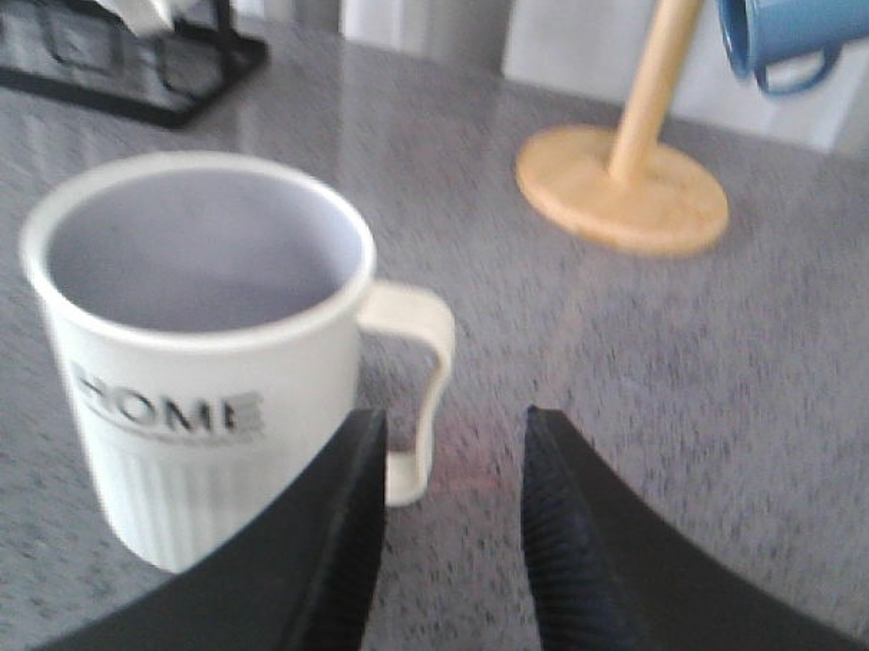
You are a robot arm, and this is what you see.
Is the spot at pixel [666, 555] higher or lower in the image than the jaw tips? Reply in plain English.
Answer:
In the image, the spot at pixel [666, 555] appears lower than the jaw tips.
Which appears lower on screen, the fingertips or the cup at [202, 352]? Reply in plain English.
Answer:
The fingertips are lower in the image.
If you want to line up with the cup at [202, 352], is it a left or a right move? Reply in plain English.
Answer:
Horizontally, the cup at [202, 352] is offset from the gripper to the left.
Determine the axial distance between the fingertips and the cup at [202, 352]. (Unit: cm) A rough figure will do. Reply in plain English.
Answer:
The axial distance from the jaws to the cup at [202, 352] is 4 cm.
